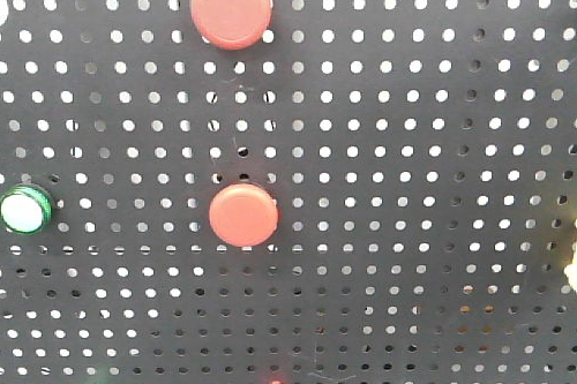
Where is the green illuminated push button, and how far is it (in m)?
(24, 210), 0.328 m
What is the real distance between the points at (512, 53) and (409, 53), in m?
0.056
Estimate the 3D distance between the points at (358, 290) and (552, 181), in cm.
13.4
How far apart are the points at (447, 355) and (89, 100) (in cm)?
28.1
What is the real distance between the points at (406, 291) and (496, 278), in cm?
5.9
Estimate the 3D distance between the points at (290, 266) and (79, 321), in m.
0.147
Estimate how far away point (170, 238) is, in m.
0.349
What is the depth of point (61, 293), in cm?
36.8
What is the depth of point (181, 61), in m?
0.304
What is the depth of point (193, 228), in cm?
34.7
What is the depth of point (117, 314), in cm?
37.3
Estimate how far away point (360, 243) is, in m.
0.352
